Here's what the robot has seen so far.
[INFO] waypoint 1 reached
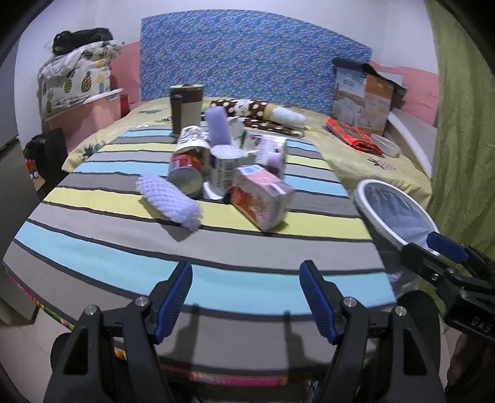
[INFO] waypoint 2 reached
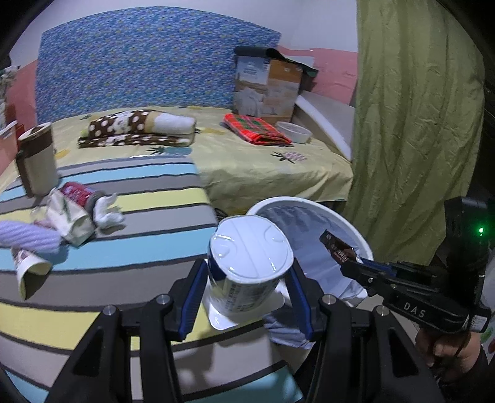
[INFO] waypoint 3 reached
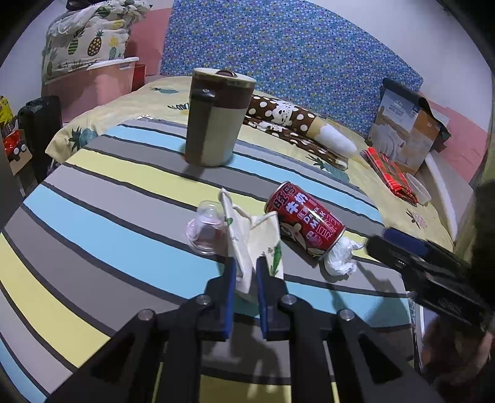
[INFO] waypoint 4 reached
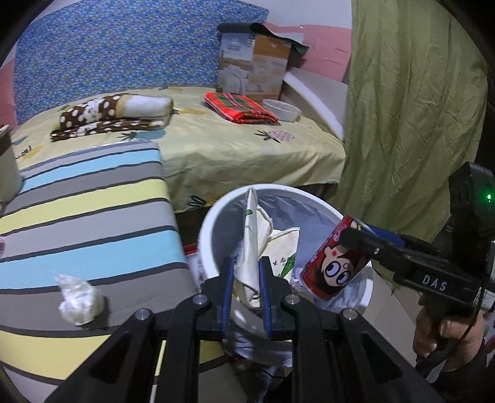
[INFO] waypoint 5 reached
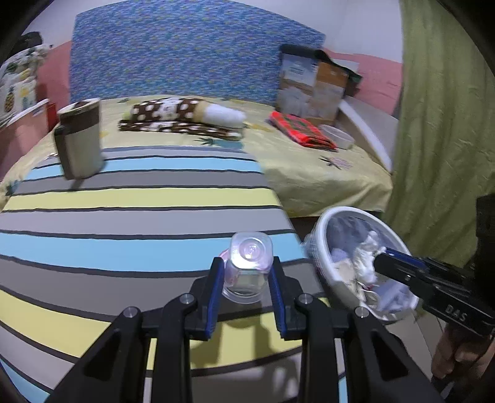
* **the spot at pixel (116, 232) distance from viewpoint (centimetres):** 20.1
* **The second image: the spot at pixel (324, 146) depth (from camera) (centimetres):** 107.7
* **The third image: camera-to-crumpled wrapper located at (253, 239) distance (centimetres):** 14.8
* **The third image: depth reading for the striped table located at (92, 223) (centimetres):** 15.4
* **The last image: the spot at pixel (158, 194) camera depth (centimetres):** 26.9
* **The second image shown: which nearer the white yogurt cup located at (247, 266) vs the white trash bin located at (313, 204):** white yogurt cup
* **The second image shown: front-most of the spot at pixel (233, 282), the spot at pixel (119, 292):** spot at pixel (233, 282)
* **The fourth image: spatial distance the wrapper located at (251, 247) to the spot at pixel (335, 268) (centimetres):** 9.3
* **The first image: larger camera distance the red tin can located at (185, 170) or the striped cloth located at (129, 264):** red tin can
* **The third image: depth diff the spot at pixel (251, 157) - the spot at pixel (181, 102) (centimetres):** -32.7
